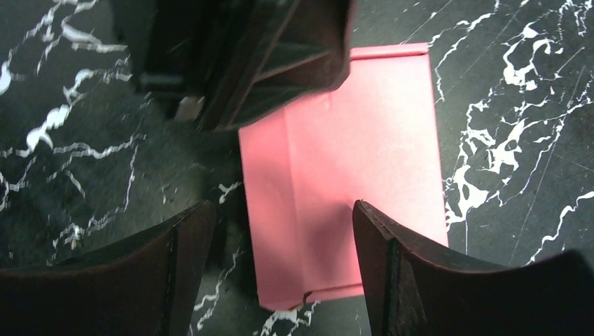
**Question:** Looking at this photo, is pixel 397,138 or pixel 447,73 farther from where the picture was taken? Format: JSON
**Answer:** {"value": "pixel 447,73"}

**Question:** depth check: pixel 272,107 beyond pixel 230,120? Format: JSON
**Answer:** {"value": true}

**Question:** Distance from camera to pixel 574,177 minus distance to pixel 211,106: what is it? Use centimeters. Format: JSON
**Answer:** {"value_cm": 11.2}

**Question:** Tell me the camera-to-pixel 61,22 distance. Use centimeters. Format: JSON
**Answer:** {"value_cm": 16.5}

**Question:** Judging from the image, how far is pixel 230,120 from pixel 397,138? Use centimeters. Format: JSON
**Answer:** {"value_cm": 9.7}

